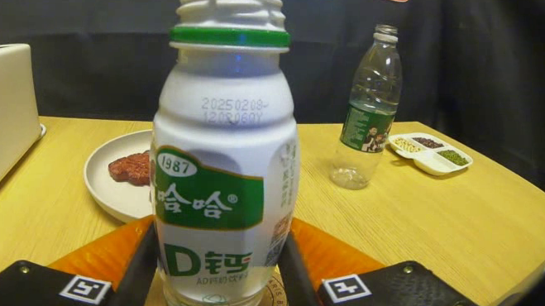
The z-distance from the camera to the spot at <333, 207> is 30.0 centimetres.
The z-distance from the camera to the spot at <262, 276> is 11.8 centimetres.
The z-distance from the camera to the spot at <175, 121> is 7.6 centimetres.
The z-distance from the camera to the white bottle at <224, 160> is 7.6 centimetres.
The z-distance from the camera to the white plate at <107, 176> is 26.3 centimetres.
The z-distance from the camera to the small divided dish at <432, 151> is 44.5 centimetres.
